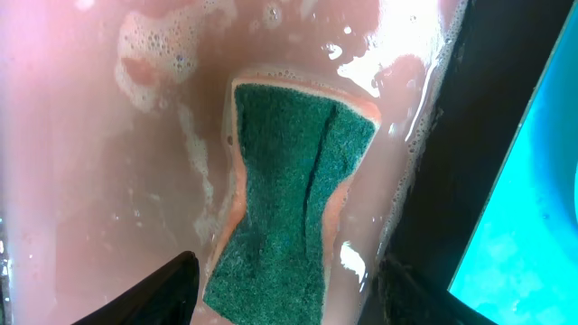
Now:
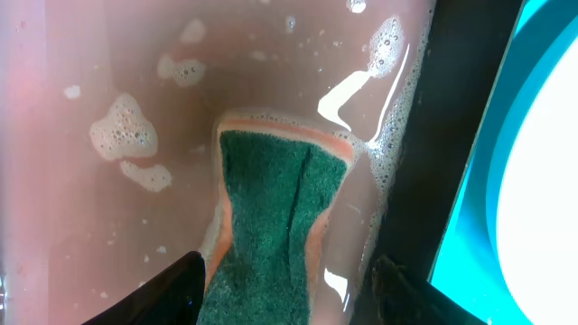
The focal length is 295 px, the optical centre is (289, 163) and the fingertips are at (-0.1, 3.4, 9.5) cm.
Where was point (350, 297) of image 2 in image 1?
[368, 275]
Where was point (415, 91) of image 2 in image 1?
[454, 47]
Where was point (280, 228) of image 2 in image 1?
[298, 195]
